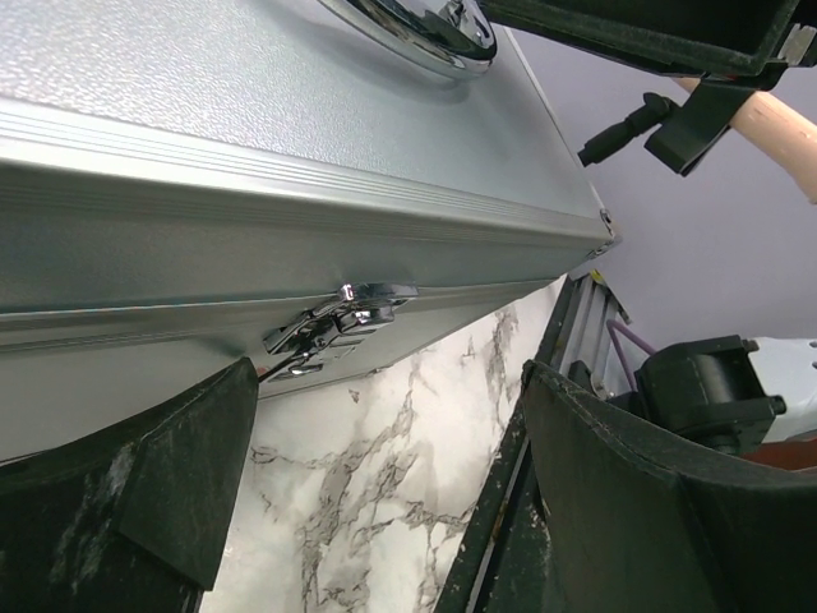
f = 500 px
Distance, please: fingertips to the small chrome latch @ (329, 331). No need to be exact. -> Close to 1 inch.
From fingertips to the handle @ (449, 41), what's the distance? No need to be exact. -> That's about 4 inches.
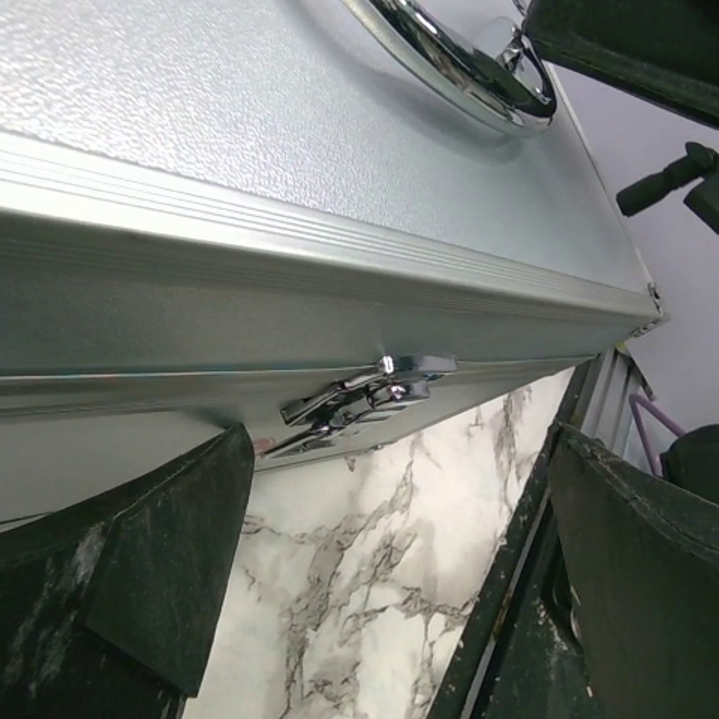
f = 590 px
Distance, please: fingertips to the handle @ (478, 83). No need to be exact. -> Close to 3 inches.
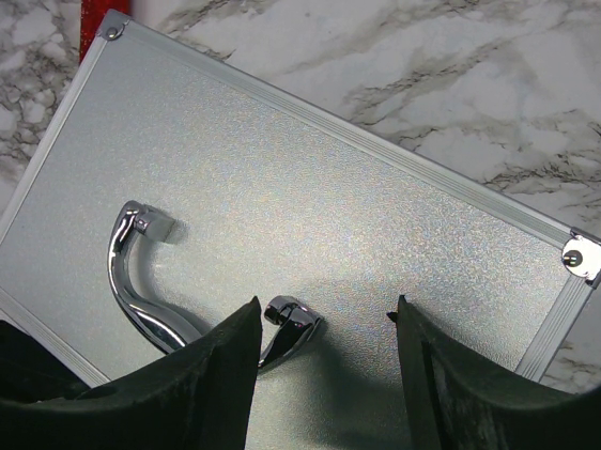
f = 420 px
Distance, please: fingertips to the small chrome latch @ (588, 257). No need to be exact. -> Close to 4 inches.
